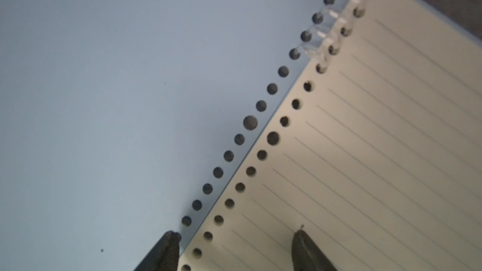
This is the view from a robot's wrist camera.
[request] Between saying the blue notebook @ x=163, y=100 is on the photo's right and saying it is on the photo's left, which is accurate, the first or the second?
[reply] The second
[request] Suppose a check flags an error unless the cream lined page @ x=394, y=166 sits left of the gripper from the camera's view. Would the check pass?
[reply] No
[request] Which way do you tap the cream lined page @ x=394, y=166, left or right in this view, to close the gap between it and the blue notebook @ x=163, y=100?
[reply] Left
